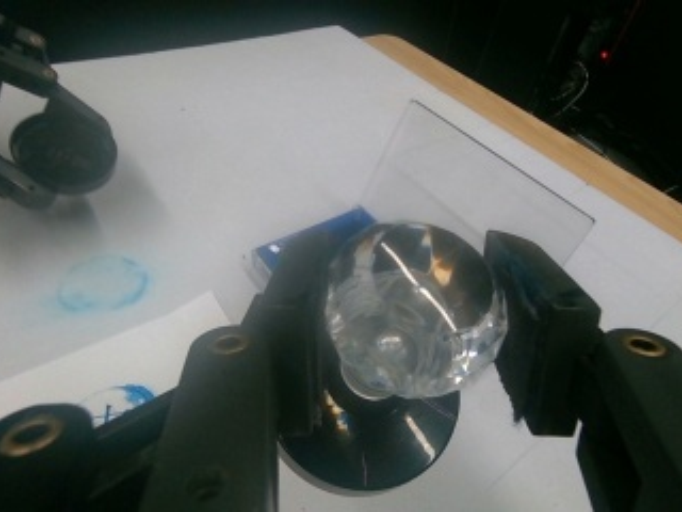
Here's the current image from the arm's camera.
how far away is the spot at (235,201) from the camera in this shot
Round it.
roughly 35 cm
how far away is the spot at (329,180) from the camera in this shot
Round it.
roughly 38 cm
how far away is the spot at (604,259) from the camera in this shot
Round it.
roughly 34 cm
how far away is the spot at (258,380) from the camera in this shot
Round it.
roughly 7 cm
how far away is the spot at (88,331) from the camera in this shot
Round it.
roughly 26 cm
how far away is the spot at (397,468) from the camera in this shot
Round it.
roughly 11 cm
